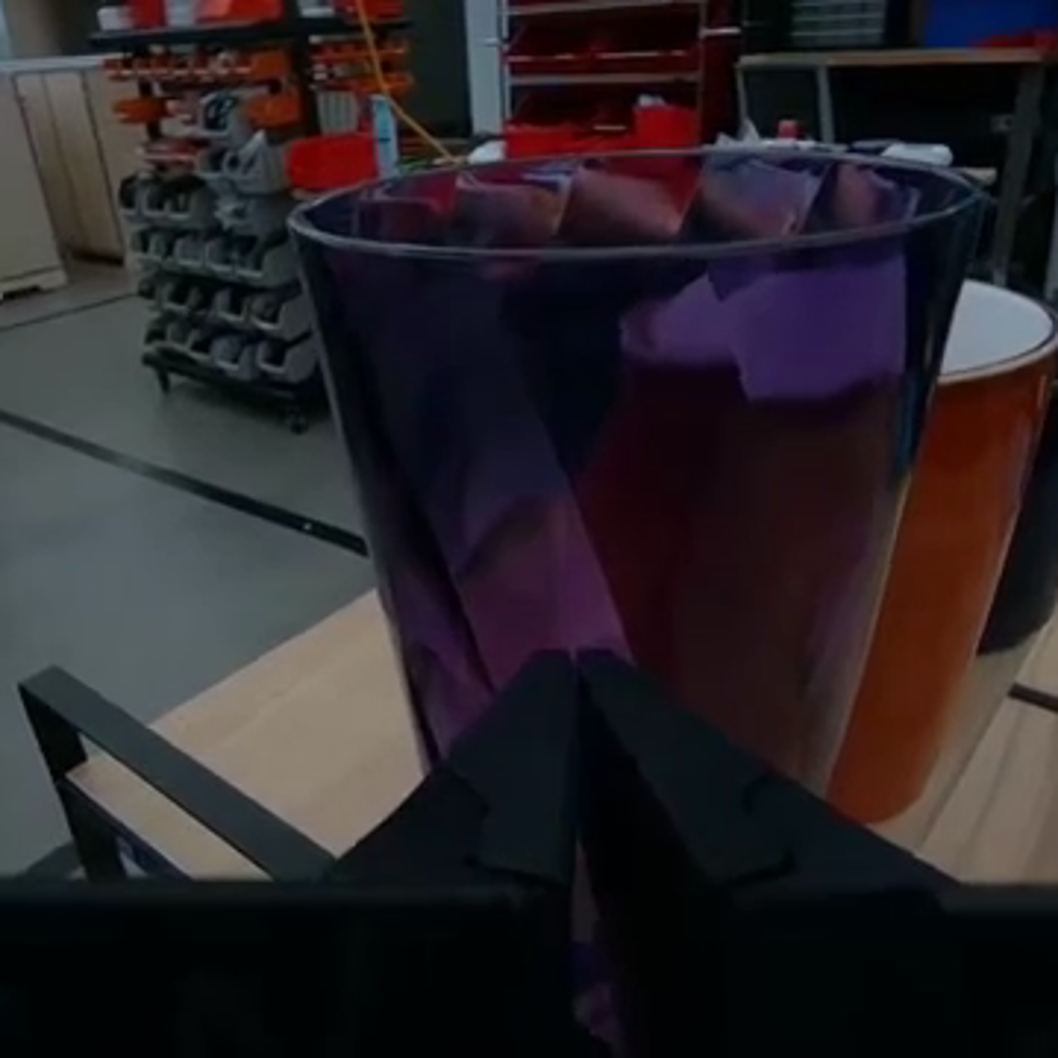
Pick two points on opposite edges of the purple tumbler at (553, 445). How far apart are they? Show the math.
Actual span ≈ 7.4 cm
Edge pixels: (341, 426), (906, 479)
Span in pixels = √((906 - 341)² + (479 - 426)²) = 567 px
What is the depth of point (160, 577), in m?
2.22
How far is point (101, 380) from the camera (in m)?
3.51
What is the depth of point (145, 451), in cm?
289.7
